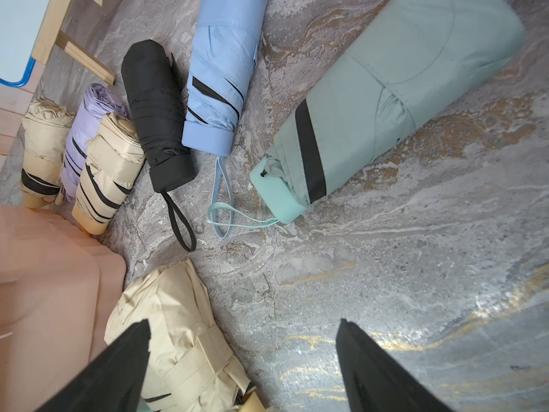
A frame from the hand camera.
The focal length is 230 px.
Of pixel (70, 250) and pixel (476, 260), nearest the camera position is pixel (476, 260).
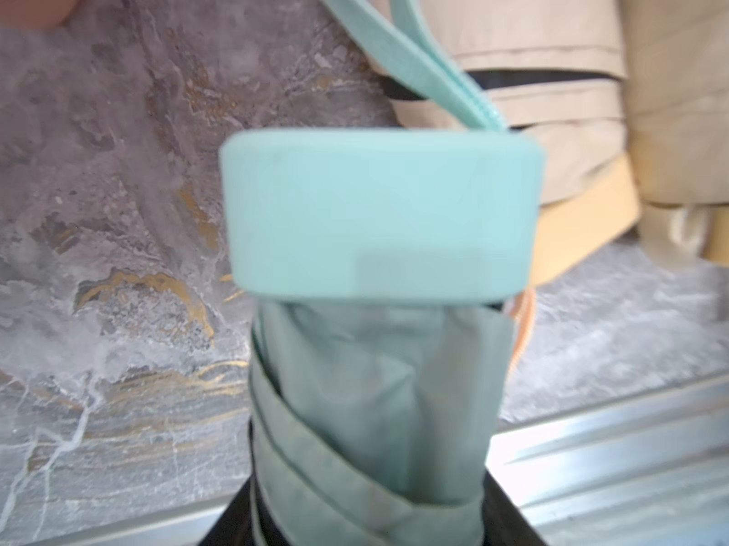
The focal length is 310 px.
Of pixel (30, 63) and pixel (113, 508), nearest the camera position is pixel (30, 63).
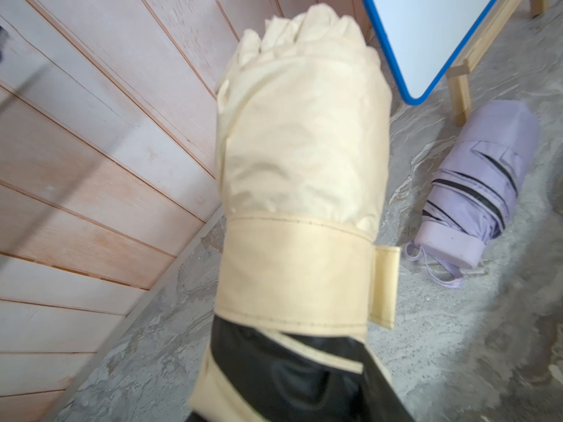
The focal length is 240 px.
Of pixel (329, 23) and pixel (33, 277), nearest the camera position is pixel (329, 23).
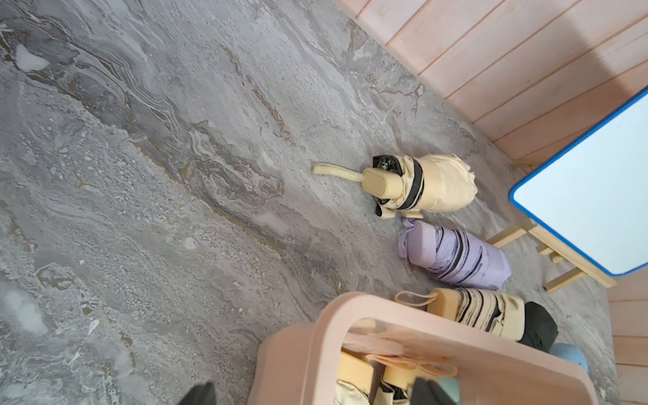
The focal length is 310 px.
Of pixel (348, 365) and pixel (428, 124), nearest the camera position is pixel (348, 365).
